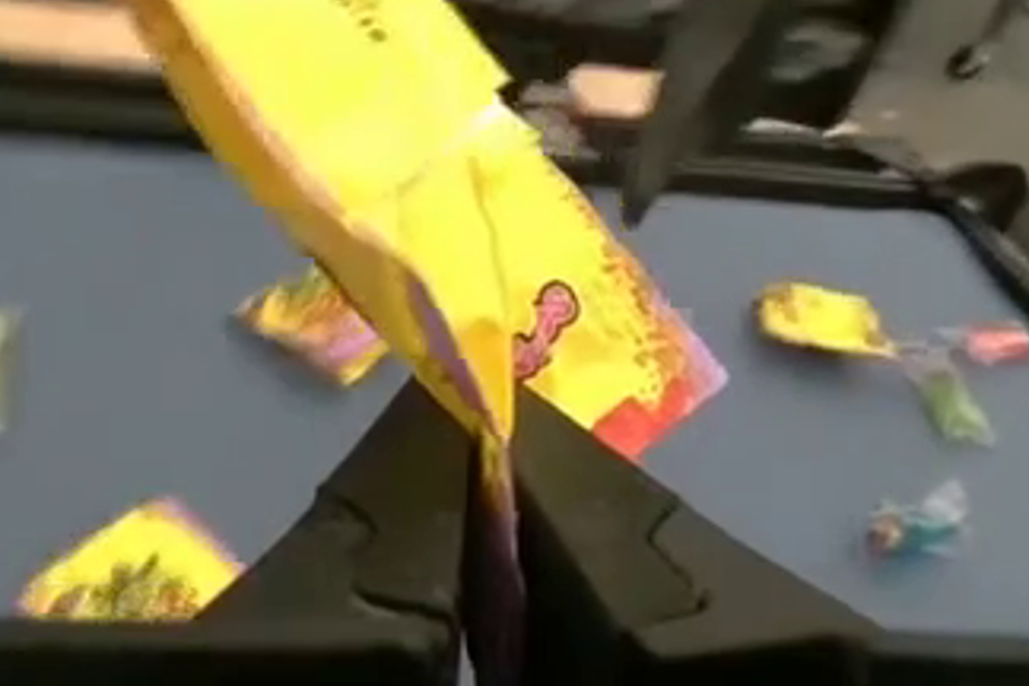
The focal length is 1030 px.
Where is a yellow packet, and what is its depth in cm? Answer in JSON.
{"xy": [827, 319], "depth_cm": 58.7}
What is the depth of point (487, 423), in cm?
8.7
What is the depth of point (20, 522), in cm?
39.6
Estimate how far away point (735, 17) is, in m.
0.257
